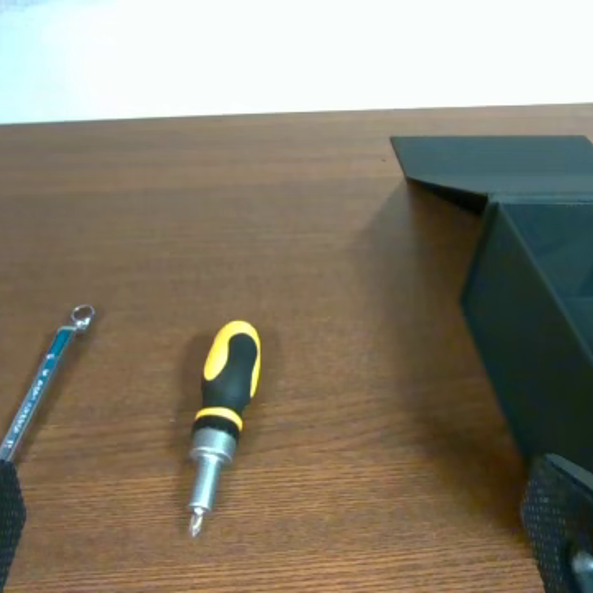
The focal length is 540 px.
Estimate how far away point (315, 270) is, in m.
0.39
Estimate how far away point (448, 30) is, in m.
0.55
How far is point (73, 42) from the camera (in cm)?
51.6
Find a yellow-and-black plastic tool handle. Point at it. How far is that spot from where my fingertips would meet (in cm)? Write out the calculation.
Where the fingertips would meet: at (270, 486), depth ≈ 9.5 cm
Yellow-and-black plastic tool handle: at (233, 361), depth ≈ 28.5 cm
Ahead = object depth - fingertip depth = 28.5 - 9.5 = 19.0 cm
Right of the fingertips ≈ -2.2 cm
Down from the fingertips ≈ 0.0 cm
Distance = sqrt(ahead^2 + right^2 + down^2) = sqrt(19.0^2 + (-2.2)^2 + 0.0^2) = 19.1 cm
